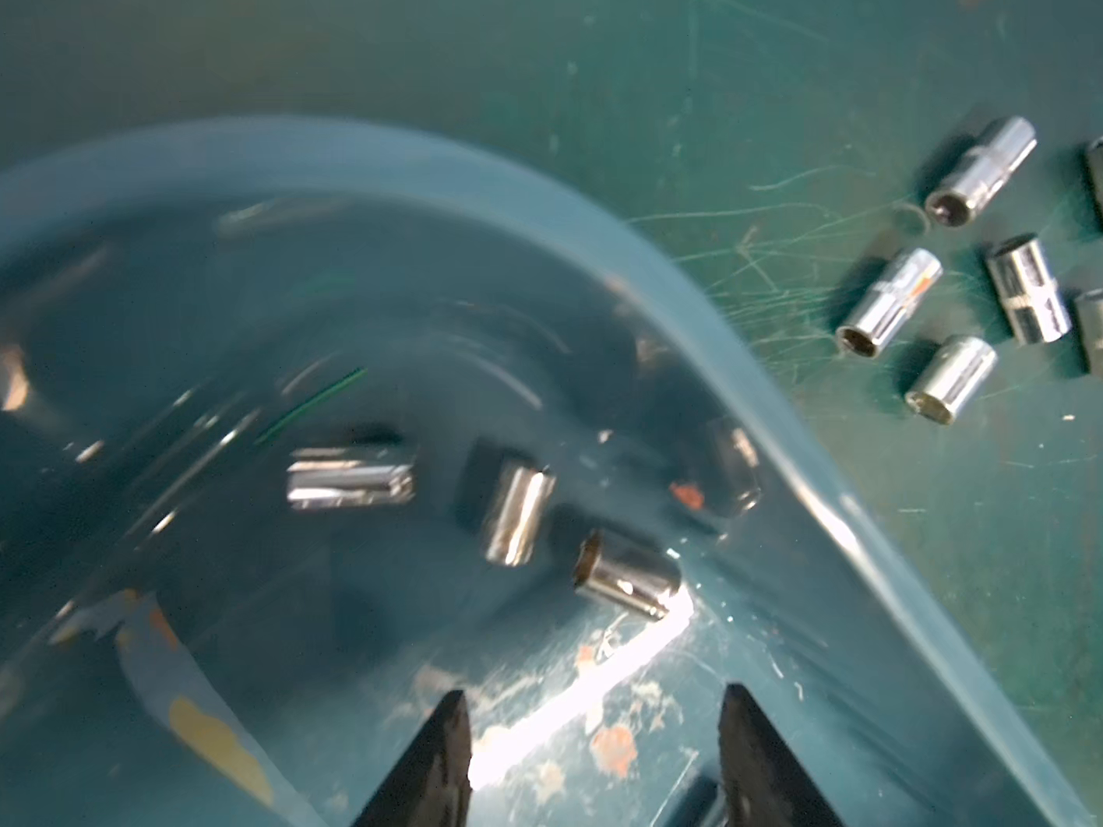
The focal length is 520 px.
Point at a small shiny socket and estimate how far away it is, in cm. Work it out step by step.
Pixel: (1022, 276)
Edges: (1006, 241), (1049, 342)
Span in pixels = sqrt((1049 - 1006)^2 + (342 - 241)^2) = 110 px
Actual span: about 2.7 cm
Distance from the camera = focal length * actual span / span in pixels = 520 * 2.7 / 110 = 12.8 cm
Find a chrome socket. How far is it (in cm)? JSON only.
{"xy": [986, 167], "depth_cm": 13.1}
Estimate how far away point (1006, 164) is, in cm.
13.1
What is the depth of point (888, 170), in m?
0.130
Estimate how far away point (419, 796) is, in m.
0.067
